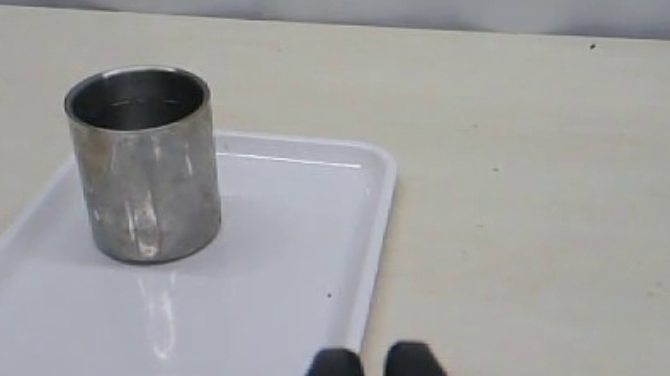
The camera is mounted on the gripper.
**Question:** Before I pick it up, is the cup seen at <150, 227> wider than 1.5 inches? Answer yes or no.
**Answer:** Yes

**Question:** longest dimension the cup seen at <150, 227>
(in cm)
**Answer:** 10.5 centimeters

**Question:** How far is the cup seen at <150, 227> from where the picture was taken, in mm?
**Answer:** 422 millimeters

